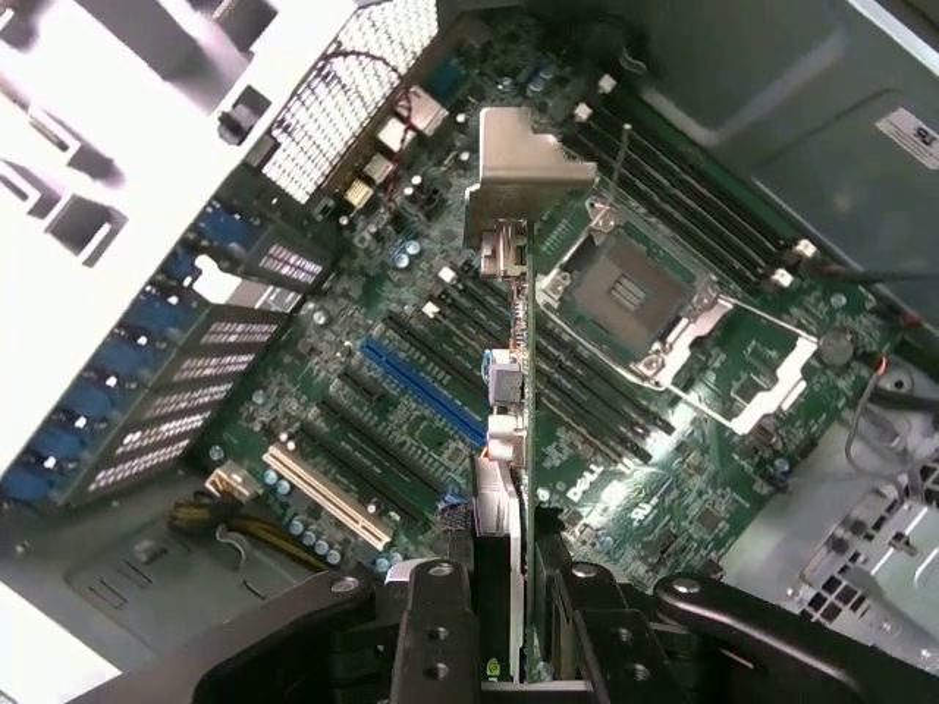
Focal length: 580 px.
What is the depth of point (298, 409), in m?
0.335
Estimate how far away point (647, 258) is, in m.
0.330
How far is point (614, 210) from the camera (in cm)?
33.0
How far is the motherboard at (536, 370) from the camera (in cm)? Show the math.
Physical size: about 30.6 cm
Endpoints: (319, 201), (741, 530)
Size in the image = sqrt((741 - 319)^2 + (530 - 201)^2) = 535 px
Depth = focal length * physical size / size in the image = 580 * 30.6 / 535 = 33.2 cm
